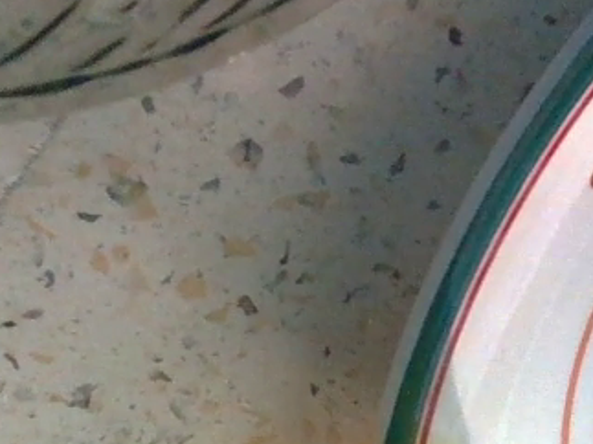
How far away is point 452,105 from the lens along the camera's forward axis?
0.284 ft

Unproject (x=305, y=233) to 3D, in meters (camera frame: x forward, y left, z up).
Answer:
(0.089, -0.001, -0.001)

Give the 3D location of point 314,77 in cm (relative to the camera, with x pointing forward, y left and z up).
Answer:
(8.2, -0.2, 1.6)

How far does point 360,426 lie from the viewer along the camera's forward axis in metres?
0.101

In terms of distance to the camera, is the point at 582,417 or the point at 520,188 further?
the point at 582,417

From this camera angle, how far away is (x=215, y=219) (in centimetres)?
8.6

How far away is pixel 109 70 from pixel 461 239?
4.2 cm

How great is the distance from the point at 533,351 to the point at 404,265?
21mm

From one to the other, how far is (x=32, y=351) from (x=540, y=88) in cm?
6.6

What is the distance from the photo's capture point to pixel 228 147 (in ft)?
0.274

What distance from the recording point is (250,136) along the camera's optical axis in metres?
0.083

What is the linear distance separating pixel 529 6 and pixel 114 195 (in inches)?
2.10

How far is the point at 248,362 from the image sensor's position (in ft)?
0.308

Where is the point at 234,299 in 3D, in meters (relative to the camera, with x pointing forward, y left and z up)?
(0.090, 0.008, -0.010)

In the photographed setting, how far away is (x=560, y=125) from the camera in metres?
0.076

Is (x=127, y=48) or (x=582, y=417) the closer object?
(x=127, y=48)

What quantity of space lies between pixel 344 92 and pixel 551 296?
0.037 meters

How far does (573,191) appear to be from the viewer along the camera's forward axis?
8.2 centimetres

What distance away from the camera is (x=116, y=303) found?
88mm
